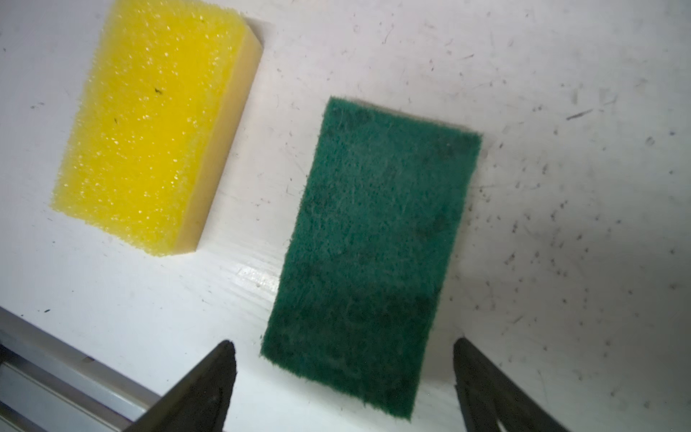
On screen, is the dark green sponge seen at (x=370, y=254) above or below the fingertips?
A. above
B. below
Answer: A. above
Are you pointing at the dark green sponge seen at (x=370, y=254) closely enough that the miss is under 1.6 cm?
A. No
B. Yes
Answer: A. No
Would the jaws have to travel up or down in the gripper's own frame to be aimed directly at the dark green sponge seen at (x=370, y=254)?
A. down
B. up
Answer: B. up
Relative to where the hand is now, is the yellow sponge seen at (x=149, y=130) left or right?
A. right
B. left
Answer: B. left
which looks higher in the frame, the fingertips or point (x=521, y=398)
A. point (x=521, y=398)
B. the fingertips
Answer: B. the fingertips
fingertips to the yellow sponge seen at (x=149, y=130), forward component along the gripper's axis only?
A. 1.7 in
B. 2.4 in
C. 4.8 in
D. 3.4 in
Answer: B. 2.4 in
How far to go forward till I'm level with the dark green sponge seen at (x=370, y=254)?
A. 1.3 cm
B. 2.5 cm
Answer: B. 2.5 cm
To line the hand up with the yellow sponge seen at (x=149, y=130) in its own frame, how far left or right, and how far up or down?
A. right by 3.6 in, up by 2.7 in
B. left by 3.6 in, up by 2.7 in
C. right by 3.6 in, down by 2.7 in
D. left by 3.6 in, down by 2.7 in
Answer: B. left by 3.6 in, up by 2.7 in
